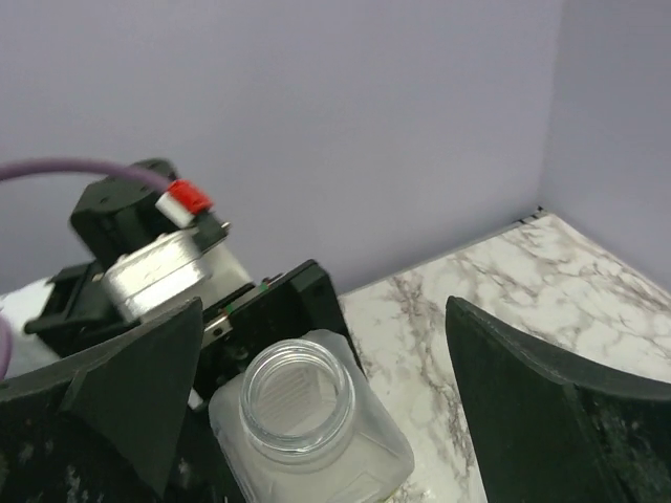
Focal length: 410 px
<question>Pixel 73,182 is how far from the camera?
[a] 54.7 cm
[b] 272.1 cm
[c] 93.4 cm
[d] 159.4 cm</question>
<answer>a</answer>
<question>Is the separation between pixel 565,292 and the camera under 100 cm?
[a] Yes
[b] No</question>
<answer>a</answer>
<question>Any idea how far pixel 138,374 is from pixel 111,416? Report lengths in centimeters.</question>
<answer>1.3 cm</answer>
